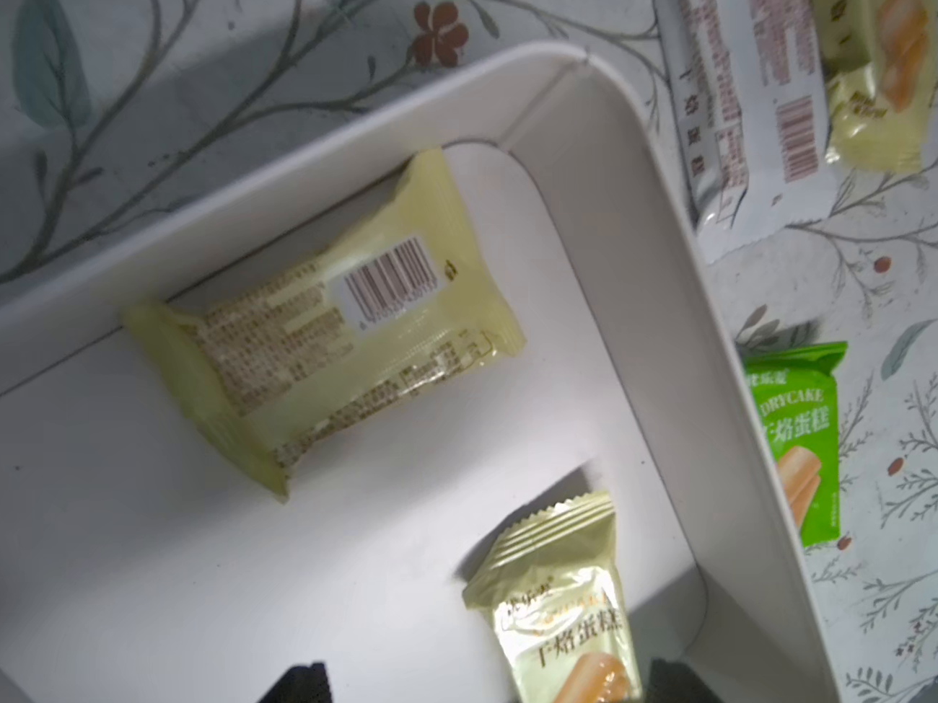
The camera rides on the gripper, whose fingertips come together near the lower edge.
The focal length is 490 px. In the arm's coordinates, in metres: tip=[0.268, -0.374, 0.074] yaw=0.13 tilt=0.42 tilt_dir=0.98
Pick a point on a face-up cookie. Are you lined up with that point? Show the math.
Face-up cookie: pixel (562, 641)
Where the gripper would land: (428, 558)
Error right in the image ≈ 0.038 m
Error up in the image ≈ -0.023 m
Image right, in the arm's axes = (cos(yaw), sin(yaw)) = (cos(0.13), sin(0.13)) = (0.992, 0.130)
Image up, in the arm's axes = (-sin(yaw), cos(yaw)) = (-0.130, 0.992)
Move = error right × image right + error up × image up = 0.038 × (0.992, 0.130) + (-0.023) × (-0.130, 0.992) = (0.041, -0.018) m
Target = tip + move = (0.268, -0.374) + (0.041, -0.018) = (0.309, -0.392) m
Distance to move = √(0.041² + (-0.018)²) = 0.045 m
Lined up (within 0.02 m)? 0.045 ≥ 0.02, so no
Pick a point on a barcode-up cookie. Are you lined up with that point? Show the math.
Barcode-up cookie: pixel (325, 322)
Where the gripper would land: (428, 558)
Error right in the image ≈ -0.027 m
Error up in the image ≈ 0.067 m
Image right, in the arm's axes = (cos(yaw), sin(yaw)) = (cos(0.13), sin(0.13)) = (0.992, 0.130)
Image up, in the arm's axes = (-sin(yaw), cos(yaw)) = (-0.130, 0.992)
Move = error right × image right + error up × image up = -0.027 × (0.992, 0.130) + 0.067 × (-0.130, 0.992) = (-0.035, 0.063) m
Target = tip + move = (0.268, -0.374) + (-0.035, 0.063) = (0.233, -0.311) m
Distance to move = √((-0.035)² + 0.063²) = 0.072 m
Lined up (within 0.02 m)? 0.072 ≥ 0.02, so no
